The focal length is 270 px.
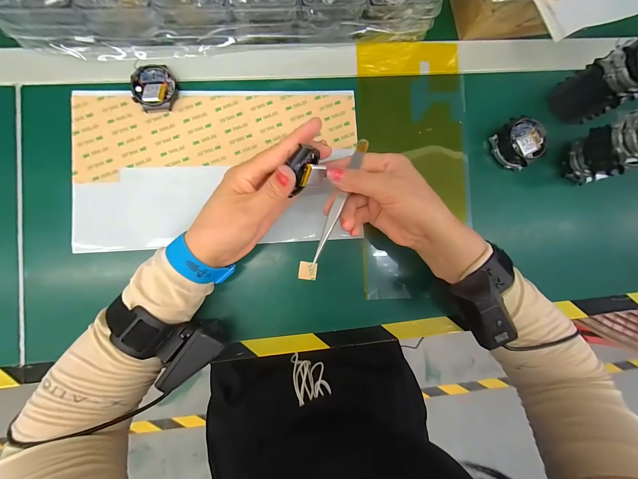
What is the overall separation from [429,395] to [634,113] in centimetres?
107.2

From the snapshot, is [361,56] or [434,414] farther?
[434,414]

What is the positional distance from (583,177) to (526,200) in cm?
6.3

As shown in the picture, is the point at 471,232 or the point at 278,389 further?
the point at 278,389

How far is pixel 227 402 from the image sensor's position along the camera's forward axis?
0.41 meters

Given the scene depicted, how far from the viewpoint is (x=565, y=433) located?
0.23 metres

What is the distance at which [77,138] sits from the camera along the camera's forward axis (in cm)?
28.2

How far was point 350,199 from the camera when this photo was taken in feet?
0.84

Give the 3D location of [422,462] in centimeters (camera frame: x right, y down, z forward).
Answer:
(12.9, 27.7, 33.9)

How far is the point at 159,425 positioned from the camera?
36.99 inches

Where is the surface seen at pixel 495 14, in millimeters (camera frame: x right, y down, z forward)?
(193, -246, 298)

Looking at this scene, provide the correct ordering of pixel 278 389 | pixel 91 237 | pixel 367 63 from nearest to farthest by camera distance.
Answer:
pixel 91 237 → pixel 367 63 → pixel 278 389

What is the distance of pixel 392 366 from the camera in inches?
17.53

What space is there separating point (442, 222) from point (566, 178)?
22.0 centimetres

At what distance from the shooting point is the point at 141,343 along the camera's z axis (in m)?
0.22

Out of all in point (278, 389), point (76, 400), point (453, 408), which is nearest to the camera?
point (76, 400)

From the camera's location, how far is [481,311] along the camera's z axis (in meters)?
0.21

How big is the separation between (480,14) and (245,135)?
289mm

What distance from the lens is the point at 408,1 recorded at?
281mm

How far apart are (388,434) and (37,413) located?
0.36 m

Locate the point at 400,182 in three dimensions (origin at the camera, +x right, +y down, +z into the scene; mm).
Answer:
(67, -47, 225)

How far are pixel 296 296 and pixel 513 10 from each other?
418 millimetres

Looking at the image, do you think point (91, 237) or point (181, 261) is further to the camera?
point (91, 237)
